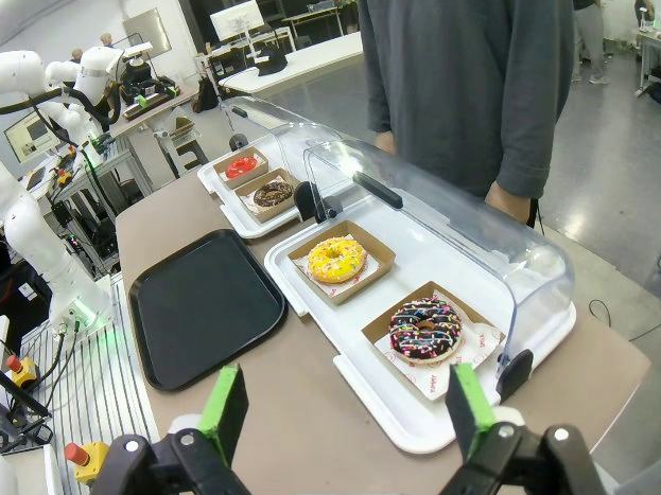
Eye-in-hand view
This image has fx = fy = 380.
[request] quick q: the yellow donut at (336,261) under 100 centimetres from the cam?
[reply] yep
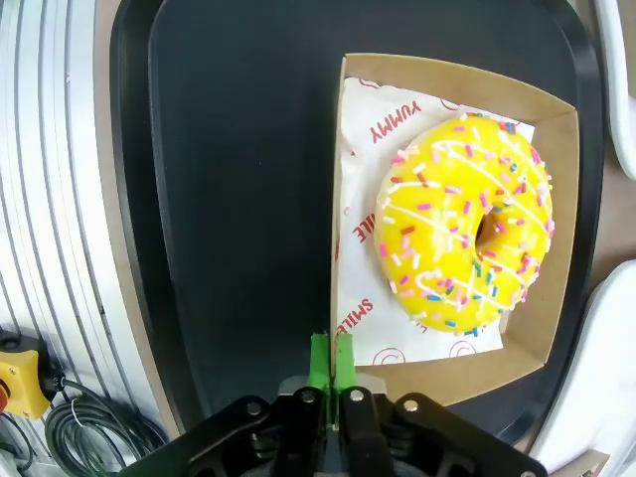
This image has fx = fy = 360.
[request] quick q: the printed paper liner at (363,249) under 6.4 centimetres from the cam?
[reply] nope
